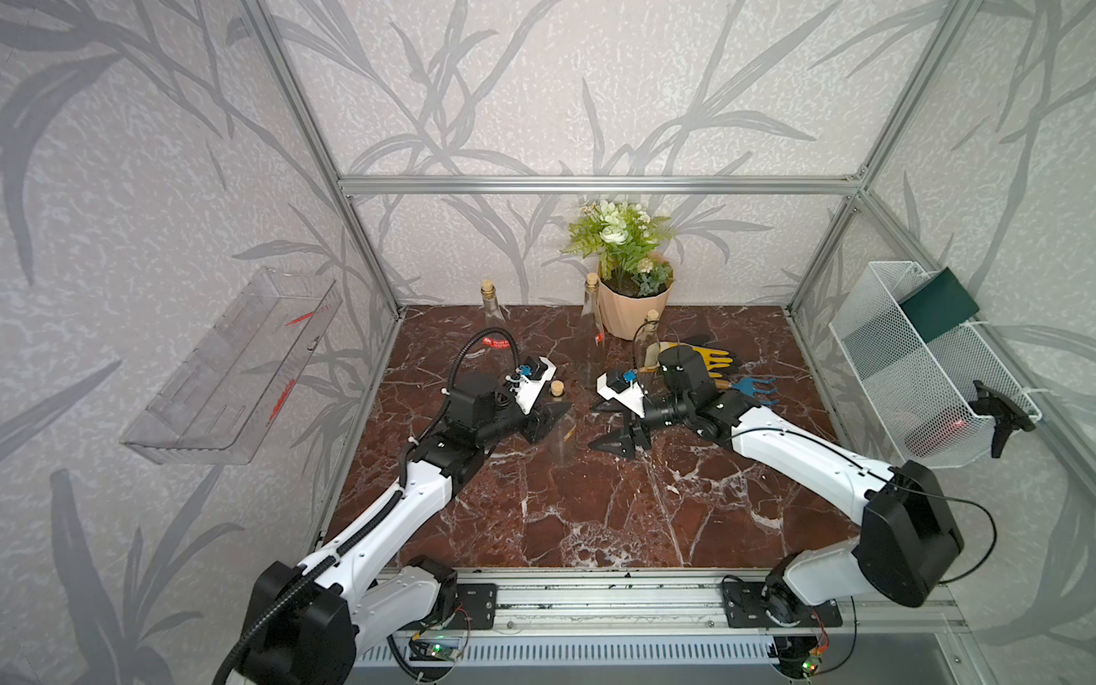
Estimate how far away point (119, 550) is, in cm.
52.6
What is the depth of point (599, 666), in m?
0.70
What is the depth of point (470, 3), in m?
0.73
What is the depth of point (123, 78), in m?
0.53
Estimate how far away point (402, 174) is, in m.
0.96
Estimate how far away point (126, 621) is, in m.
0.53
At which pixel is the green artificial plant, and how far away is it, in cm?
(626, 239), 96.4 cm
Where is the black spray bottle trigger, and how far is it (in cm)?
(1010, 415), 55.2 cm
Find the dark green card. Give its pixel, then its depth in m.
(938, 305), 0.739 m
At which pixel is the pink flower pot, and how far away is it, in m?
(623, 316), 1.057 m
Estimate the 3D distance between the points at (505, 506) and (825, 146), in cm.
103.4
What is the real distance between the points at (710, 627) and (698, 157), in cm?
93.5
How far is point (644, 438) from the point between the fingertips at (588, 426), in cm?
11.1
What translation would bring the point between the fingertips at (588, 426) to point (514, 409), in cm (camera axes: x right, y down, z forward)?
-12.4, -4.1, -5.9
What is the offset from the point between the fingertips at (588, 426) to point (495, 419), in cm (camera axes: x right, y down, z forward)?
-14.9, -2.7, -8.1
